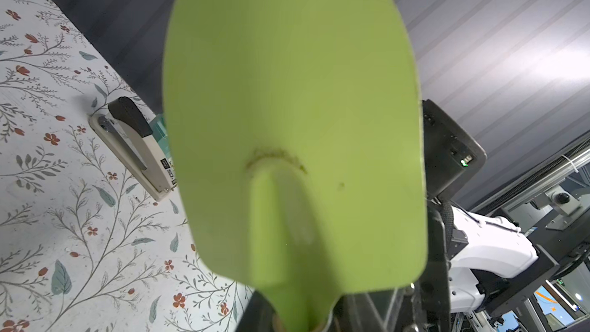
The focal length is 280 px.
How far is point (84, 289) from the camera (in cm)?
28.5
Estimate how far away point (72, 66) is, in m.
0.45
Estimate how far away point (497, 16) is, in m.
0.57
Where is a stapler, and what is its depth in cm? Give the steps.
Position in the image: (148, 164)
Edge pixels: (121, 161), (152, 135)
Size in pixels = √((152 - 121)² + (161 - 135)²) = 40 px
Physical size ≈ 5.7 cm
Distance from the camera = focal length · physical size / size in pixels = 280 · 5.7 / 40 = 39.9 cm
